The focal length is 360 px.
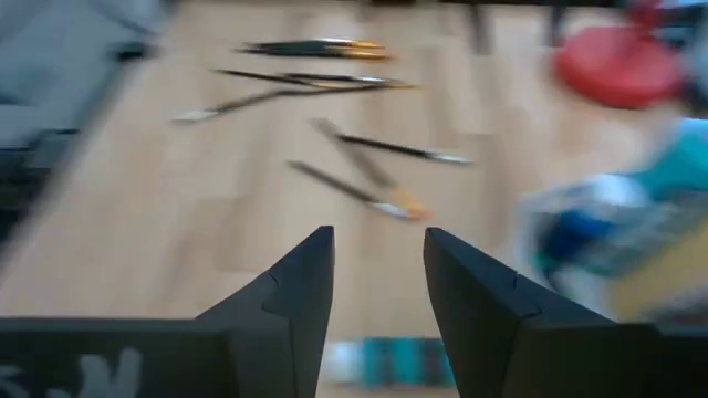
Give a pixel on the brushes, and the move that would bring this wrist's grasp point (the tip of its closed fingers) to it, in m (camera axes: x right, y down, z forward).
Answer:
(354, 152), offset (-0.007, -0.071, 0.283)

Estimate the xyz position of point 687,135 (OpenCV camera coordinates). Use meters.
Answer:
(0.204, -0.040, 0.216)

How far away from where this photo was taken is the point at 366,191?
362 mm

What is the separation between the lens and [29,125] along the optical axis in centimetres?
41.4

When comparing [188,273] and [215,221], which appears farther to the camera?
[215,221]

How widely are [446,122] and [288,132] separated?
185 millimetres

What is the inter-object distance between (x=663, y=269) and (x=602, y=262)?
0.045 m

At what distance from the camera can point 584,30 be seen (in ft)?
1.596

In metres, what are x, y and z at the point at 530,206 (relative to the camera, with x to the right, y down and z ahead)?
(0.135, 0.004, 0.270)

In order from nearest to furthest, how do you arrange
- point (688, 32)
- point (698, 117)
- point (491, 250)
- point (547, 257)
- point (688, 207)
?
point (688, 207) → point (547, 257) → point (491, 250) → point (698, 117) → point (688, 32)

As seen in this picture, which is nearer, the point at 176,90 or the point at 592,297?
the point at 592,297

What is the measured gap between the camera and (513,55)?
1.636ft

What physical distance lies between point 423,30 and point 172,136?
38.3cm

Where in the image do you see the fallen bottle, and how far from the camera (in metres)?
(394, 359), 0.240 metres

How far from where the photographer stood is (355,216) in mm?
345

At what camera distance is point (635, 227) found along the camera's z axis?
0.254 meters

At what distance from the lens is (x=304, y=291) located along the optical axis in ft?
0.218

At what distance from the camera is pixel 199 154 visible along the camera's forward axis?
1.284ft

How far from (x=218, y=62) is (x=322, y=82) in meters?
0.151
